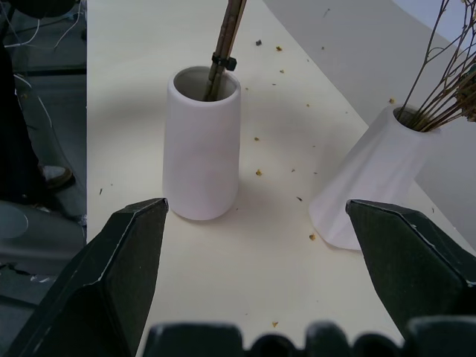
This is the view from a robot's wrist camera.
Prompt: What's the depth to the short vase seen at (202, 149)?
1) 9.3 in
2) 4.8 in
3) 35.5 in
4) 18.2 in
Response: 1

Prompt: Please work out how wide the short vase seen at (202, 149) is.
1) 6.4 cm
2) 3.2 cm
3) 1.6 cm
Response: 1

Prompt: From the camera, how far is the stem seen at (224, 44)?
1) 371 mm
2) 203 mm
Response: 2

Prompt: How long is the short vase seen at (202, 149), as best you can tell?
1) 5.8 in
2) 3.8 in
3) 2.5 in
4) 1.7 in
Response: 1

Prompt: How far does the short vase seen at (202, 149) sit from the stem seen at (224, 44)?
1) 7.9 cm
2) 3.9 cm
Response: 1

